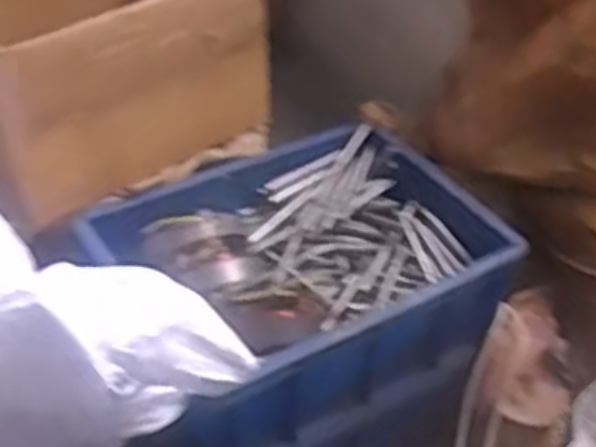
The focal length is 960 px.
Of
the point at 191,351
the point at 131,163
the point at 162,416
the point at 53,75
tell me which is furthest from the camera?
the point at 131,163

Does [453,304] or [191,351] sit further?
[453,304]

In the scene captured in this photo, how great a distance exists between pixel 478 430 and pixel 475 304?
151mm

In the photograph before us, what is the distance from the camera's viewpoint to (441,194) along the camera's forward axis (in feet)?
3.792

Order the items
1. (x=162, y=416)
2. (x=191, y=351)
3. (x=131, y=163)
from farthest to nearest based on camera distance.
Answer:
(x=131, y=163) > (x=162, y=416) > (x=191, y=351)

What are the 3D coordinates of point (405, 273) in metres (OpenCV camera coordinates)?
(0.122, 0.057, 1.079)

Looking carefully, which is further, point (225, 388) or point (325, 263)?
point (325, 263)

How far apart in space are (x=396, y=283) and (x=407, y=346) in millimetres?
92

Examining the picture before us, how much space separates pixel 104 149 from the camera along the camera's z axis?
103.3 cm

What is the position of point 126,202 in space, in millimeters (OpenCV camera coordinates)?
(-186, -22, 1063)

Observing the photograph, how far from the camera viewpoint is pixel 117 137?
1033mm

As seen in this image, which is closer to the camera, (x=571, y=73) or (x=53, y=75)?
(x=53, y=75)

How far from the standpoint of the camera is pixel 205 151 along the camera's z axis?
1.122 metres

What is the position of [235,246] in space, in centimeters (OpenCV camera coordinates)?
(-6.6, 2.4, 102.1)

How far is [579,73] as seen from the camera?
107.9 centimetres

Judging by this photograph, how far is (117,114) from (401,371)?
405 mm

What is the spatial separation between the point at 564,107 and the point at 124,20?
506mm

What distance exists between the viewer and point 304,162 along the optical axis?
1177mm

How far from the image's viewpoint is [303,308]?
0.949 m

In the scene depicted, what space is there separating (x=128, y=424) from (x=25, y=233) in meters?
0.300

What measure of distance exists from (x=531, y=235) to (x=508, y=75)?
0.195 metres

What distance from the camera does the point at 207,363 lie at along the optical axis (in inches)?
29.92

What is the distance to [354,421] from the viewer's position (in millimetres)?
1031
